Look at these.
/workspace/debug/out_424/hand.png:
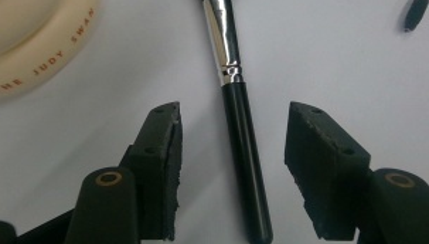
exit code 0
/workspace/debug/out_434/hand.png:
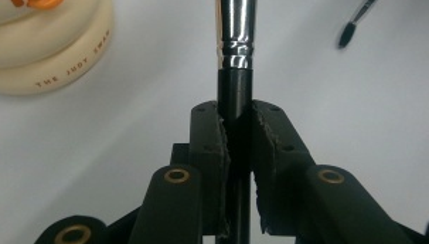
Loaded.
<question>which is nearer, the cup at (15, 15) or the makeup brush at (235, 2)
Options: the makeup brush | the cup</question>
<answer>the makeup brush</answer>
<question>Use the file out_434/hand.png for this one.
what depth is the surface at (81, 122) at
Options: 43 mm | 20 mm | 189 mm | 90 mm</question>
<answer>189 mm</answer>
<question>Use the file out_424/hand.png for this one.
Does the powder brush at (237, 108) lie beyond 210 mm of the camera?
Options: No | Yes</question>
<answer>No</answer>
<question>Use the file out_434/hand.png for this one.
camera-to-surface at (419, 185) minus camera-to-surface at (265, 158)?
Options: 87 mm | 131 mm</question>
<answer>131 mm</answer>
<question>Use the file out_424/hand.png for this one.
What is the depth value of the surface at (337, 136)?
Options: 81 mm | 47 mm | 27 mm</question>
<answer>81 mm</answer>
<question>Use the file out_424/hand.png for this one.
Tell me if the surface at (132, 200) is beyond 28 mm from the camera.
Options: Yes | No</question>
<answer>Yes</answer>
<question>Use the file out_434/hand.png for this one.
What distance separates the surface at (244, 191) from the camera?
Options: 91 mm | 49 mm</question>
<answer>91 mm</answer>
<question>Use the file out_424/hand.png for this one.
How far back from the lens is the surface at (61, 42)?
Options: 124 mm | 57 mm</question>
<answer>124 mm</answer>
